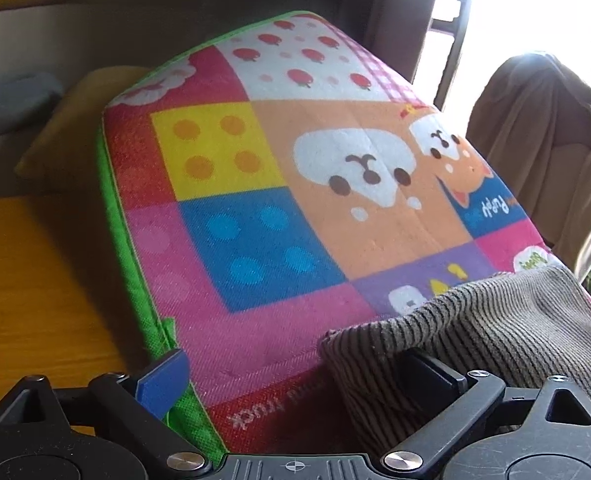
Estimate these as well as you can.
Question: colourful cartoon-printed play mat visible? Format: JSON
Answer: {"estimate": true}

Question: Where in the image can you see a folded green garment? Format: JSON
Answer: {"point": null}

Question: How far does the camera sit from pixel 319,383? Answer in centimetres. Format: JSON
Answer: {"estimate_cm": 19.2}

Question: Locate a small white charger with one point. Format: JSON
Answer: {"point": null}

